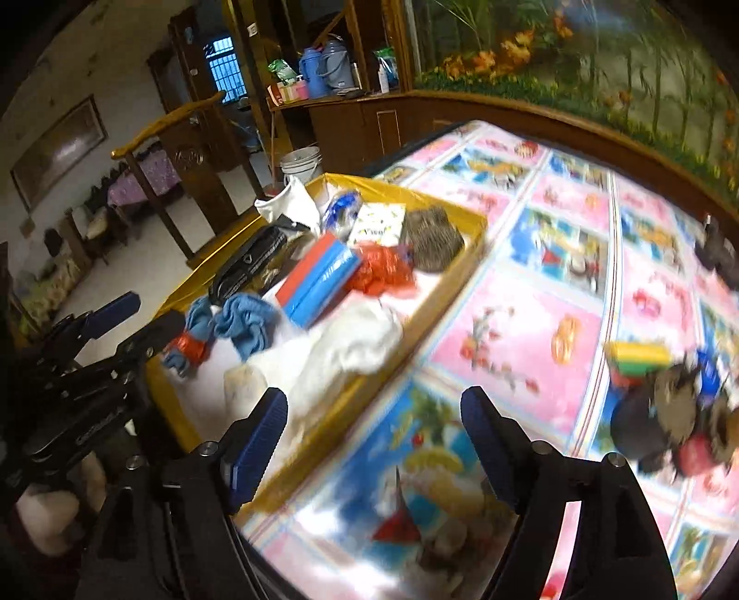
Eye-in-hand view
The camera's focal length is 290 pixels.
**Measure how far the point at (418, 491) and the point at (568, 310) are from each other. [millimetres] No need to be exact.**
183

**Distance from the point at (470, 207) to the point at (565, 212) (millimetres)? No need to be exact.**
131

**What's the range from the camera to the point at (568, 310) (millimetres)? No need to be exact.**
200

